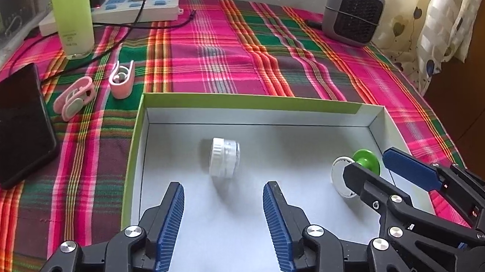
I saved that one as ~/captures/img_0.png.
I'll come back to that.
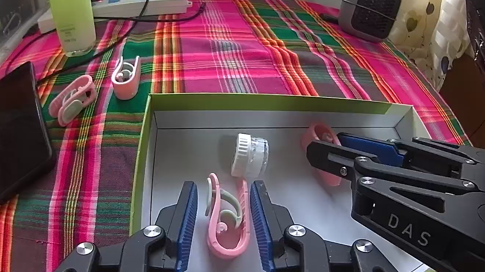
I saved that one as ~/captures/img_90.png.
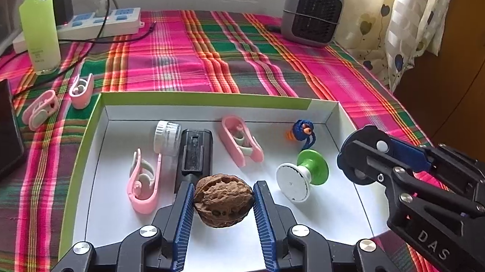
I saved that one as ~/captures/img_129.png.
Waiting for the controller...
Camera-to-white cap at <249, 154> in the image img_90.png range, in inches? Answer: around 5 inches
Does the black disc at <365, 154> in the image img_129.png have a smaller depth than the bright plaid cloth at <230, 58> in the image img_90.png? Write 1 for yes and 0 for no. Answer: 1
